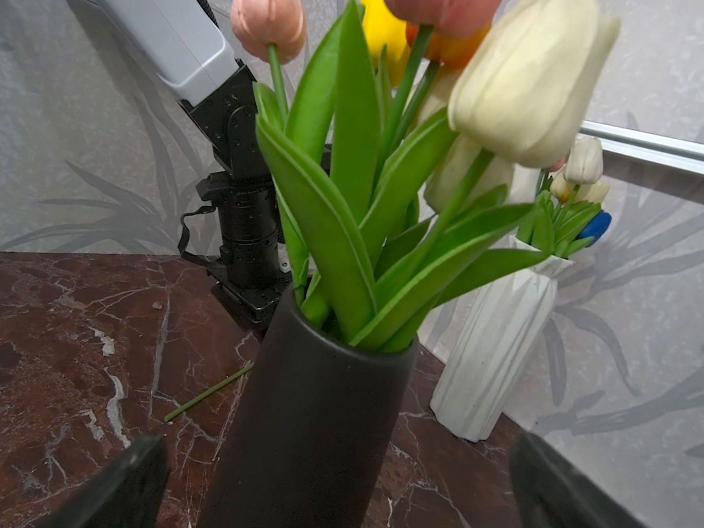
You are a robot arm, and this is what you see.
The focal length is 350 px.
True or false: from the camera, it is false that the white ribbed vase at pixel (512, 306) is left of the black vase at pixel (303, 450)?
true

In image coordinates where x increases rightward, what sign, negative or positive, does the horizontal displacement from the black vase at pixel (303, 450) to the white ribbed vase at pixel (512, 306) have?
positive

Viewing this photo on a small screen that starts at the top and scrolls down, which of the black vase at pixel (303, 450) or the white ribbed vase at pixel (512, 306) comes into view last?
the black vase

